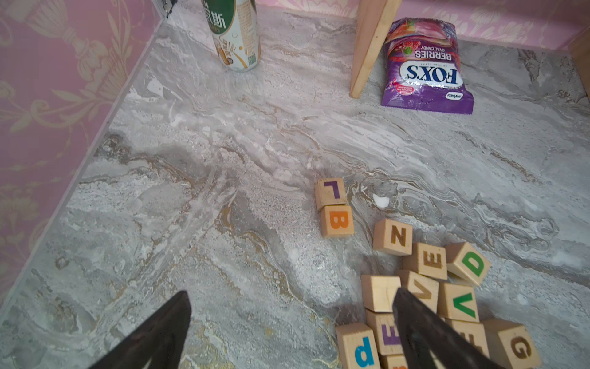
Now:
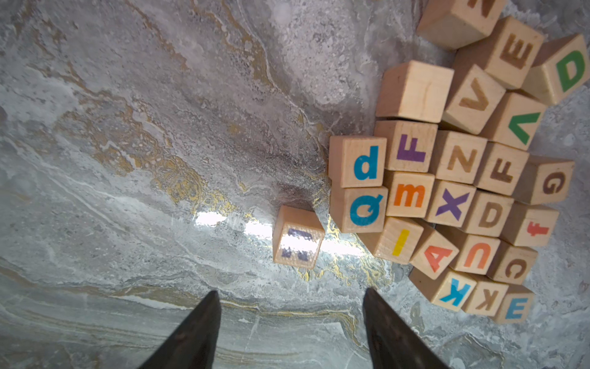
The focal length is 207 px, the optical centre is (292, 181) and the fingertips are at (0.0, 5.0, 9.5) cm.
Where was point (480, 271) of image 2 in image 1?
out of view
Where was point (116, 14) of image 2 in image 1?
[206, 271]
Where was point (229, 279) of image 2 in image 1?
out of view
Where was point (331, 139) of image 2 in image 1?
[336, 329]
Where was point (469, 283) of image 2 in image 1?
out of view
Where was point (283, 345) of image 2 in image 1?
out of view
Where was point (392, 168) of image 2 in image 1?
[383, 353]
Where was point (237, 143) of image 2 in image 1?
[271, 343]
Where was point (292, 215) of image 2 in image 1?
out of view
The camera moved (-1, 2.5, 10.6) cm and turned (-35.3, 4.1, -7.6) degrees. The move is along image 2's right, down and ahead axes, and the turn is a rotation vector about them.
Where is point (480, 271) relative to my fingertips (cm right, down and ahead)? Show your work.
Match in image 1: out of view, so can't triangulate
Estimated depth ~ 16.2 cm
Right of the camera ~ 14.7 cm
Down from the camera ~ 6.6 cm
From the fingertips = (right, down, depth) - fingertips = (14.7, 6.6, 16.2) - (0.0, 5.0, 9.5) = (14.7, 1.6, 6.7) cm
Is that point where the fingertips would close? no
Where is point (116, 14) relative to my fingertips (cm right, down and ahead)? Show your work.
Match in image 1: (206, 271)
Lens distortion: small, but non-square pixels can throw off triangulation
Estimated depth ~ 12.2 cm
Right of the camera ~ -10.4 cm
Down from the camera ~ -9.2 cm
From the fingertips = (right, down, depth) - fingertips = (-10.4, -9.2, 12.2) - (0.0, 5.0, 9.5) = (-10.4, -14.2, 2.7) cm
Is that point where the fingertips would close? no
